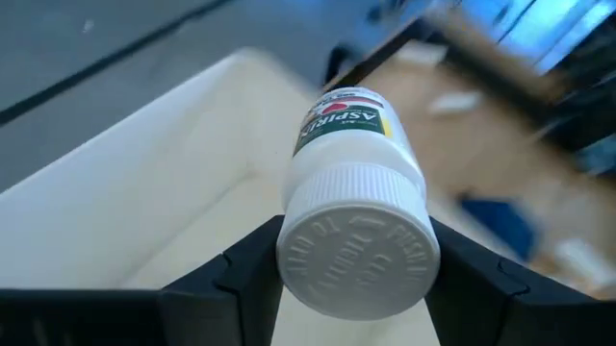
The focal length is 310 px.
> depth from camera for the spot at pixel x=270, y=37
1.80 m
> Which sits closer to the camera, the spot at pixel x=266, y=91 or the spot at pixel x=186, y=48, in this frame?
the spot at pixel x=266, y=91
> Give me the direct distance from the spot at pixel x=270, y=37 to the spot at pixel x=186, y=48.
0.47 m
> The spot at pixel x=279, y=221 is how far from the camera?
0.10 m
